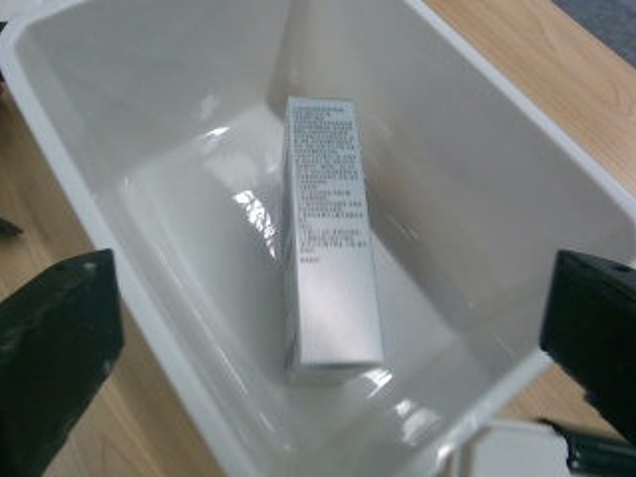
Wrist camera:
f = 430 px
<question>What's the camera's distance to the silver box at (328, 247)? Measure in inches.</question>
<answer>Close to 7.6 in.</answer>
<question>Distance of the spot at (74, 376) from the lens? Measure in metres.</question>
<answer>It's roughly 0.067 m from the lens.</answer>
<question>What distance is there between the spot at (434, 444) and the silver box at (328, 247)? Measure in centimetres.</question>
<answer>It comes to 8.9 cm.</answer>
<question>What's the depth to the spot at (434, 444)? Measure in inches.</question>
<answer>The spot at (434, 444) sits about 5.4 in away.</answer>
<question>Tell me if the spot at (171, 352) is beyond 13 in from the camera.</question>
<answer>No.</answer>
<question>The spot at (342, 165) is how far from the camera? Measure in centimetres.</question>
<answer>The depth is 21.1 cm.</answer>
